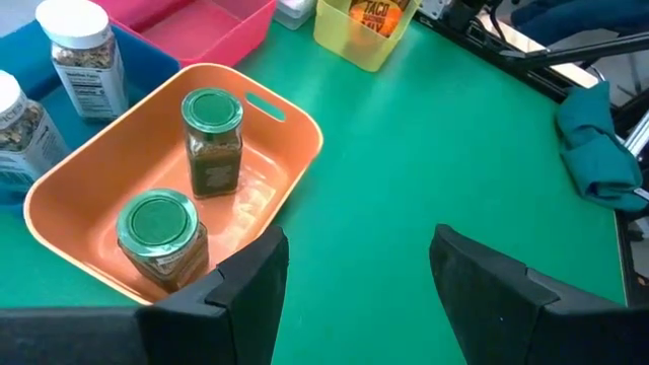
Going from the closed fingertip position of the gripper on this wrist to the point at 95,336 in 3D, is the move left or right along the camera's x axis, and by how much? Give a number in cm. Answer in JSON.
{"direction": "left", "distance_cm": 3.6}

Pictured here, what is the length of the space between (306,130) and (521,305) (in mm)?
277

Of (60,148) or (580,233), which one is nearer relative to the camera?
(60,148)

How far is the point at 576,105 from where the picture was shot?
0.562m

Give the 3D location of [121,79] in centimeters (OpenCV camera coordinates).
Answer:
(-19.5, -10.1, 30.8)

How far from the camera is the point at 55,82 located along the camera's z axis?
330 mm

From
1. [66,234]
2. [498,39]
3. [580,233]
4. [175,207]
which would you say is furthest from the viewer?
[498,39]

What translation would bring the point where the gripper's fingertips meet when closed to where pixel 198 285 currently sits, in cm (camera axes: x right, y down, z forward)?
(-3.6, 0.1, -4.3)

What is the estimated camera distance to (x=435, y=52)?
58.6 centimetres

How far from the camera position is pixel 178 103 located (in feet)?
1.013

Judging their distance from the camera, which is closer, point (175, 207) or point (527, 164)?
point (175, 207)

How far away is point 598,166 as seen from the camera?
0.491 meters

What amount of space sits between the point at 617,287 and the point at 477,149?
0.843 ft

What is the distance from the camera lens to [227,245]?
311 millimetres

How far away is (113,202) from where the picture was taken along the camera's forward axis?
28.8cm

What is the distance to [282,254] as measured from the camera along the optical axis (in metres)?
0.093

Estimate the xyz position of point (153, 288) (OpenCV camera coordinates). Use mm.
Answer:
(-145, 85, 271)

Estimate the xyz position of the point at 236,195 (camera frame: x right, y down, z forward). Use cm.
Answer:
(-9.4, 0.9, 34.0)

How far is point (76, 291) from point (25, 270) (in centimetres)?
4.2

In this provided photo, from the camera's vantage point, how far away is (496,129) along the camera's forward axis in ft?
1.731

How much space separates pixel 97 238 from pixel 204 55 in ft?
0.653

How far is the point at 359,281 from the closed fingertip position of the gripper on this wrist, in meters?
0.242

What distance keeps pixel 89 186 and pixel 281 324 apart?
19.6cm

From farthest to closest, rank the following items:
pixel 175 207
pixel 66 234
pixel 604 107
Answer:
1. pixel 604 107
2. pixel 66 234
3. pixel 175 207

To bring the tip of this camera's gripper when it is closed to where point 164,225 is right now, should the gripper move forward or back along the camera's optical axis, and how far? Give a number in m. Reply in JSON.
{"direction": "forward", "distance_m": 0.089}

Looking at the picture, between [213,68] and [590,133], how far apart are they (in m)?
0.572

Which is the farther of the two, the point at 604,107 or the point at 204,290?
the point at 604,107
